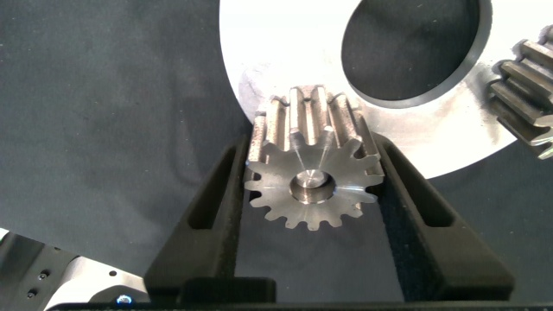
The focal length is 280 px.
Range to the larger gear at (312, 176)? Say it as you would aloud. Answer: ten centimetres
Range to point (303, 78)? Say it as you would aloud. Answer: eleven centimetres
Range to the darker gear at (528, 86)? Say it as you would aloud. Answer: nine centimetres
Range to point (313, 95)? Say it as you would aloud. Answer: eleven centimetres
Range to point (54, 94)? Say it as you would aloud. Answer: thirteen centimetres
Range to the silver plate at (258, 52)? Say it as you would aloud. Answer: ten centimetres
